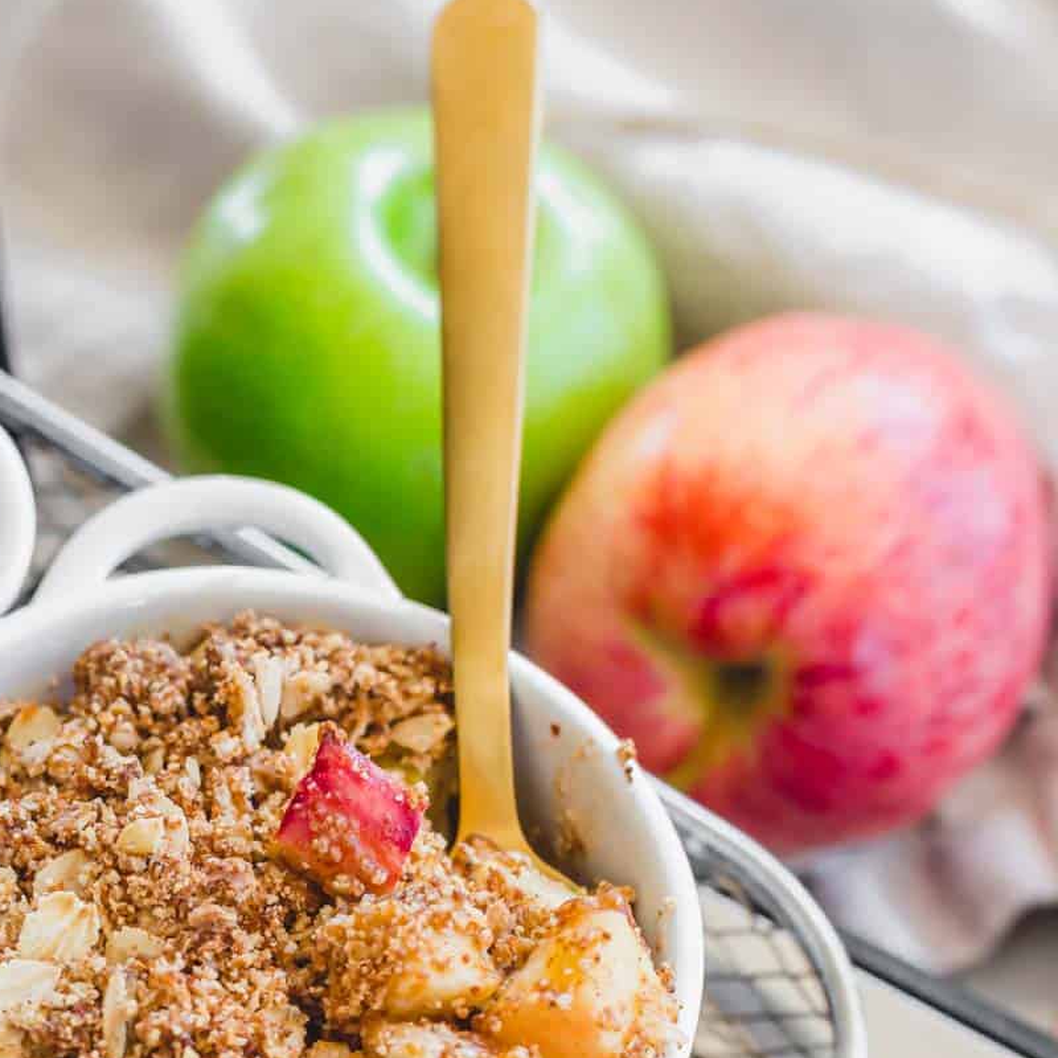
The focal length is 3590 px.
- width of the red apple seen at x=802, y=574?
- 0.07 m, roughly.
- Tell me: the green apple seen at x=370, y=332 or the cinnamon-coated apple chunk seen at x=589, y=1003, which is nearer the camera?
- Looks like the cinnamon-coated apple chunk.
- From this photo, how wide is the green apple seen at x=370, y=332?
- My estimate is 0.07 m.
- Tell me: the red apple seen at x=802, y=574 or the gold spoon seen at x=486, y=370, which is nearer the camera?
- Pretty sure it's the gold spoon.
